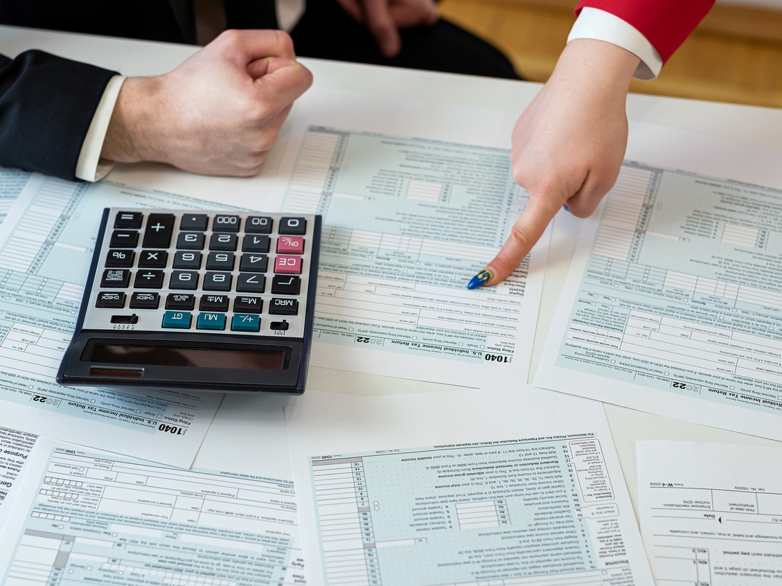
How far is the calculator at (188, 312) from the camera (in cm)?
75.0
